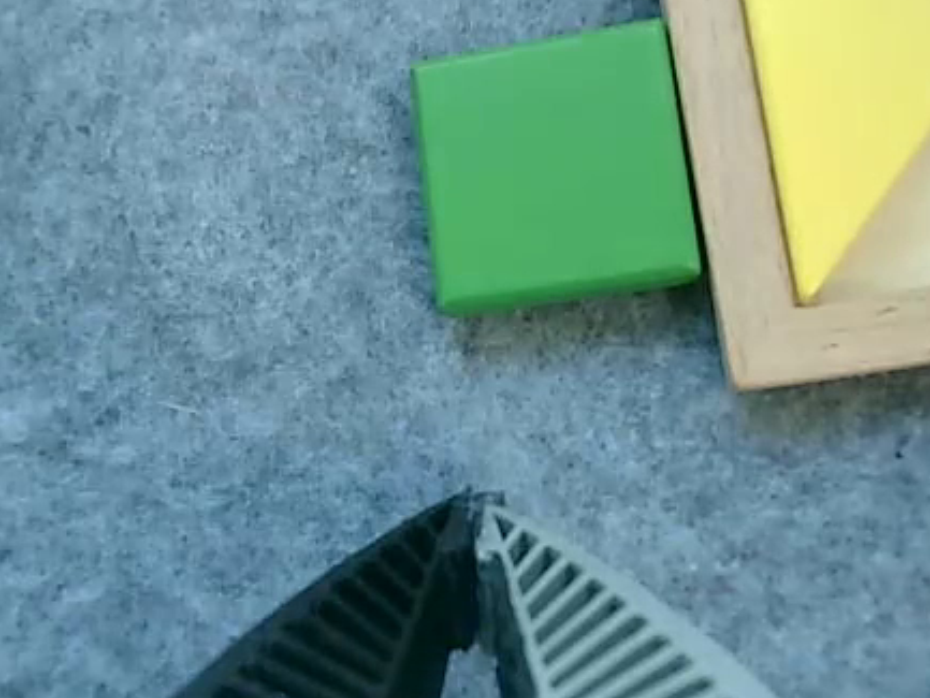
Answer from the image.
[request] For a two-finger grasp, how wide is the green square, in centimeters? Format: JSON
[reply] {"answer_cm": 3.4}
